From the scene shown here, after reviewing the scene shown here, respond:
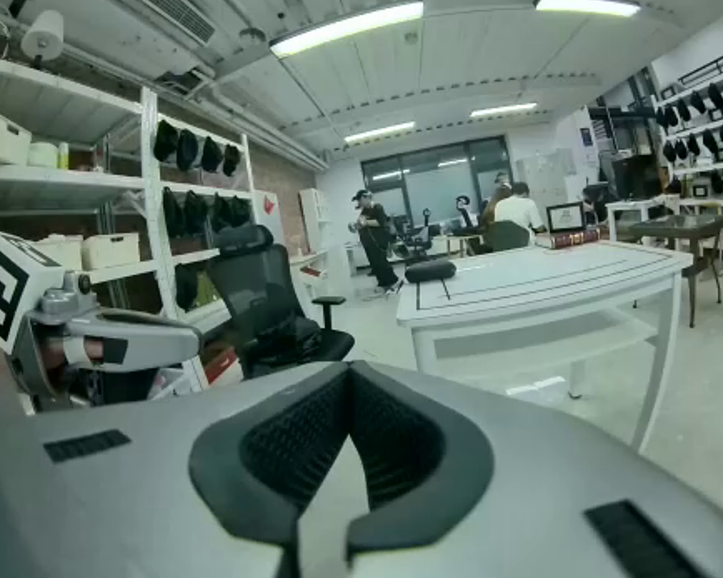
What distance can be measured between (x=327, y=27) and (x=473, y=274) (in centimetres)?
198.1

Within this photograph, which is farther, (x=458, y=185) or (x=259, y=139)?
(x=458, y=185)

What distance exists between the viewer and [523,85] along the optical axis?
2810 mm

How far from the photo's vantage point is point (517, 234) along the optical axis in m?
2.25

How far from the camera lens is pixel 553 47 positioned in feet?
6.11

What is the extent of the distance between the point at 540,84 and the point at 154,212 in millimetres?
5261

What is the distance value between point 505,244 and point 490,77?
9.077ft

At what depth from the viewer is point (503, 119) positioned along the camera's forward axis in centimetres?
409.9

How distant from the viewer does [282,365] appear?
3.910 ft

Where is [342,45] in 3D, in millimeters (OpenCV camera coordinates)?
(-193, -2482, 1851)

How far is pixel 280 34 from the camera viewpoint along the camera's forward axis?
1.53 metres

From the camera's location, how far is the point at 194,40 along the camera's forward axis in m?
1.13

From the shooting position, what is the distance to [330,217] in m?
5.10

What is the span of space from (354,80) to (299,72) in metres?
0.78

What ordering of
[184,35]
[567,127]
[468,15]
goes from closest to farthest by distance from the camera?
1. [184,35]
2. [468,15]
3. [567,127]

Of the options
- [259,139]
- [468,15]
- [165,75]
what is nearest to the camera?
[165,75]

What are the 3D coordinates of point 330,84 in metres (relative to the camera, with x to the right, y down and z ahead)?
(-0.399, -2.621, 2.565)

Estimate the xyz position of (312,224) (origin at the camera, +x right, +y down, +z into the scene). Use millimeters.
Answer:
(-943, -1221, 4621)

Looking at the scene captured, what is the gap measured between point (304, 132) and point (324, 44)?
1.90 m

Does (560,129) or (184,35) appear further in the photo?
(560,129)

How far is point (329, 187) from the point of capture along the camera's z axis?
495.5 centimetres

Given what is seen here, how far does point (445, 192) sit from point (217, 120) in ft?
13.69

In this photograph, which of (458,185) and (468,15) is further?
(458,185)
